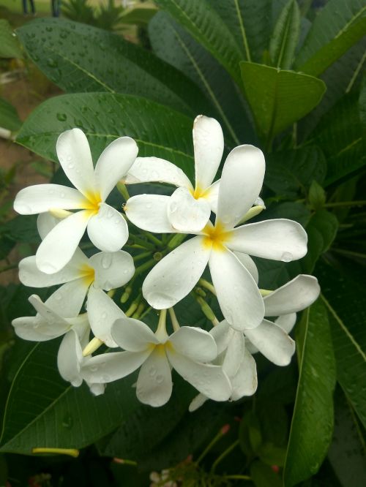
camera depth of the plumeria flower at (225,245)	36.5 cm.
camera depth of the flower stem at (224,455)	57.4 cm.
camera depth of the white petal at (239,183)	35.2 cm.
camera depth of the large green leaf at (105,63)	53.9 cm.
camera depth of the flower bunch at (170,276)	34.6 cm.
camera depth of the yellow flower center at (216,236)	36.8 cm.
